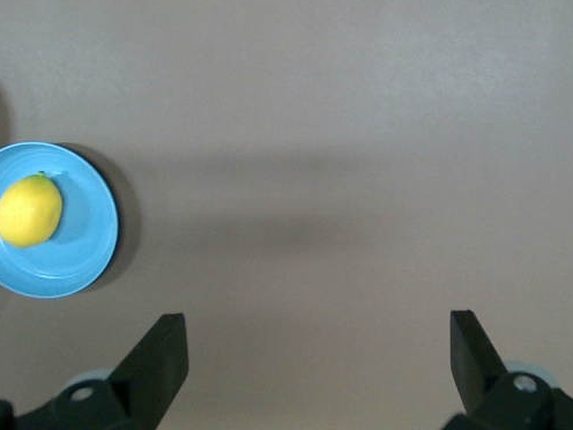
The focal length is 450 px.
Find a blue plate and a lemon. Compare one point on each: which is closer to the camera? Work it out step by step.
Blue plate: at (60, 267), depth: about 57.0 cm
Lemon: at (29, 207), depth: about 51.2 cm
Depths: 51.2 < 57.0
Closer to the camera: lemon
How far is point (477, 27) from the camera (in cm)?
52.1
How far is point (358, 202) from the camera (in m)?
0.552
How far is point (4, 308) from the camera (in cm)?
59.5
